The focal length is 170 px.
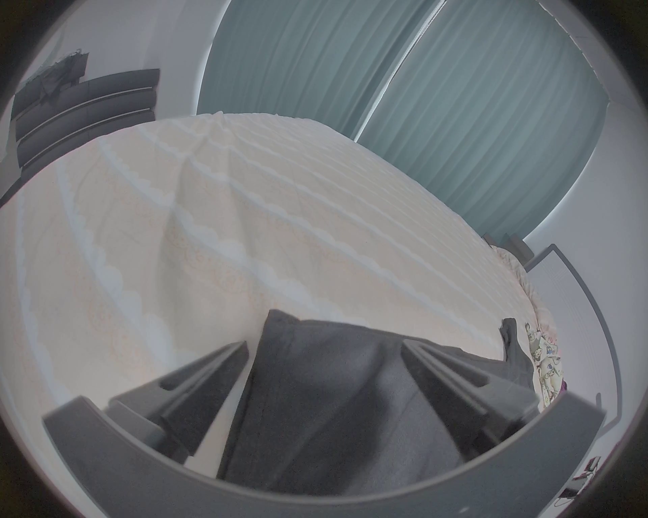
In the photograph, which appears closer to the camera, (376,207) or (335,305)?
(335,305)

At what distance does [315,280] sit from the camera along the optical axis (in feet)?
0.462

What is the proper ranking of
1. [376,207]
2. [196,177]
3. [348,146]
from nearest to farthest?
[196,177] < [376,207] < [348,146]

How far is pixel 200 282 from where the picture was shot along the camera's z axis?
0.097 meters

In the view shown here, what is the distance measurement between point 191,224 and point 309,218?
4.65 inches

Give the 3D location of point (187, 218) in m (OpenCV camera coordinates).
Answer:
(-0.113, -0.034, 0.121)

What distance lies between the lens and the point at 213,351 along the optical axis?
0.236 feet

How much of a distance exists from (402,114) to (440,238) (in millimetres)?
1093

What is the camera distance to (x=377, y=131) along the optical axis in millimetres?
1039

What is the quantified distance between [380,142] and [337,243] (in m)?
1.277

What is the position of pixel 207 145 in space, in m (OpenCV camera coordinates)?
(-0.179, -0.176, 0.211)

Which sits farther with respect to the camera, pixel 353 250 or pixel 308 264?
pixel 353 250

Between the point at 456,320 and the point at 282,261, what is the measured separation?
0.763ft

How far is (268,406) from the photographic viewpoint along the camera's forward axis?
66mm

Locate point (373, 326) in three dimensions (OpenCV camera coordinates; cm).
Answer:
(4.1, 5.6, 13.5)

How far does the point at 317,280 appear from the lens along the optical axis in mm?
142

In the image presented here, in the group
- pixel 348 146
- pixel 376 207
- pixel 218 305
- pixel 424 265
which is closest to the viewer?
pixel 218 305

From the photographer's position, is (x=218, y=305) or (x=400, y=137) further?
(x=400, y=137)

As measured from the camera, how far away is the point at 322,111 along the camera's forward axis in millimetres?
1048

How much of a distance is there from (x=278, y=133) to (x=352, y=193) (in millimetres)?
278

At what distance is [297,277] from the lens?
135mm

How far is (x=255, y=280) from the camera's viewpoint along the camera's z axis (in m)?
0.117

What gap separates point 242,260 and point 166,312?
0.061m
